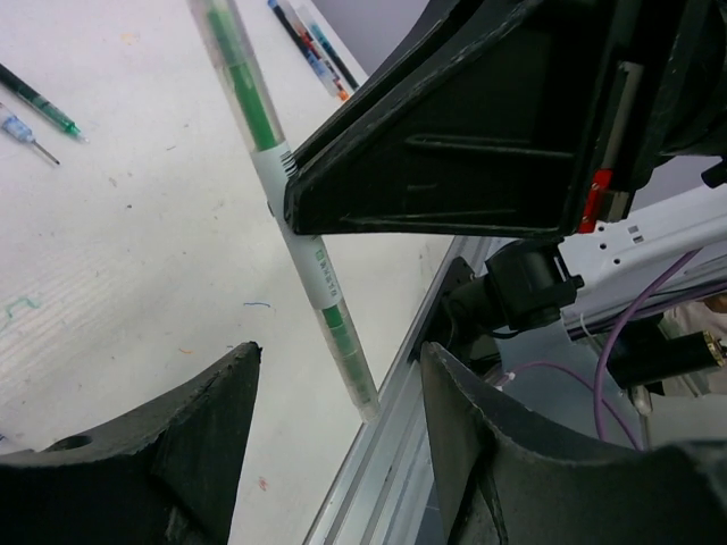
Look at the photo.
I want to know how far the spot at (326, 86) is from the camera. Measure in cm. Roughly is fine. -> 56cm
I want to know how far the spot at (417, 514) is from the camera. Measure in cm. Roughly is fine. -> 37cm
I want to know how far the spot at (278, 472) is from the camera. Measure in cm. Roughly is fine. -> 30cm
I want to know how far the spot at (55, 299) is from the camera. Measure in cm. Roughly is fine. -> 25cm
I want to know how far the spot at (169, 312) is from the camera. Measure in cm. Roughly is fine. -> 30cm
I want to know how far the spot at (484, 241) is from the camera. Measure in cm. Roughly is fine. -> 70cm
